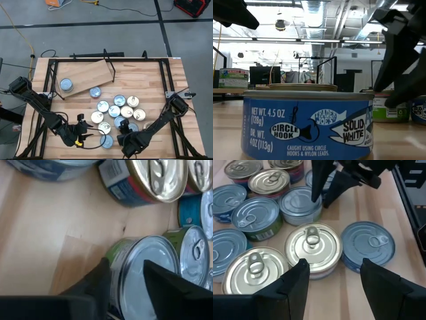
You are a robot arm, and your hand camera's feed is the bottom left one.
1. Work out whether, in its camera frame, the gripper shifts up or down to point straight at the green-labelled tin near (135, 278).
down
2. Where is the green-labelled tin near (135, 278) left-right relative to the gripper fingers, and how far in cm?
0.5 to the right
